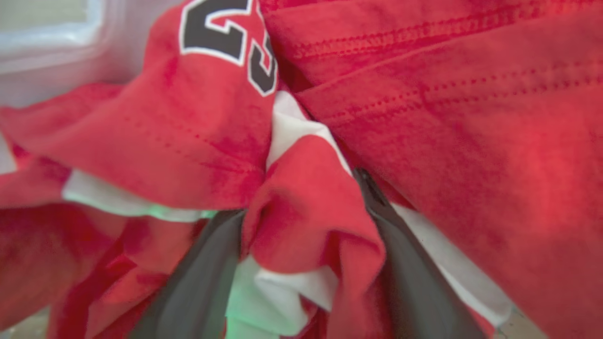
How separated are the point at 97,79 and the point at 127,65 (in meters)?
0.011

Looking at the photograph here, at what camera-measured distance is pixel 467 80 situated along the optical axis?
74 mm

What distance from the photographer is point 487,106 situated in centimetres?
7.5

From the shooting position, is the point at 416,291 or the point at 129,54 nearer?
the point at 416,291

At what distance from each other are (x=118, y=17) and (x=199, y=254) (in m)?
0.082

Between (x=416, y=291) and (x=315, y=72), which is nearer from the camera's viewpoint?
(x=416, y=291)

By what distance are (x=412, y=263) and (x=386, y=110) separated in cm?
5.2

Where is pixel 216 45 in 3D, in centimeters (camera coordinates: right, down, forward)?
(-2.6, -3.6, 7.0)

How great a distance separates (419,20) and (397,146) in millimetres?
43

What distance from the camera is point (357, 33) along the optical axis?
0.083 metres

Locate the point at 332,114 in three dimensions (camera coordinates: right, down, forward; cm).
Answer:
(1.2, -1.9, 9.1)

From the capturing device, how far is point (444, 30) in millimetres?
75

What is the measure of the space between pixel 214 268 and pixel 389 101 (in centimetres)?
8.0

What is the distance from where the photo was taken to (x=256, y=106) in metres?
0.084

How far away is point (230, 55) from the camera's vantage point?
7.2cm

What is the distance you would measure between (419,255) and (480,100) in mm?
54

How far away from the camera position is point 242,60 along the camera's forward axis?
0.075m

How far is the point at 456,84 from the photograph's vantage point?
0.075 m

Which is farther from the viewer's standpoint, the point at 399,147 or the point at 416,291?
the point at 399,147

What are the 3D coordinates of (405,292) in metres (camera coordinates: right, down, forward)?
(0.028, 0.035, 0.060)

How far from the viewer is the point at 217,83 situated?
7.1 centimetres
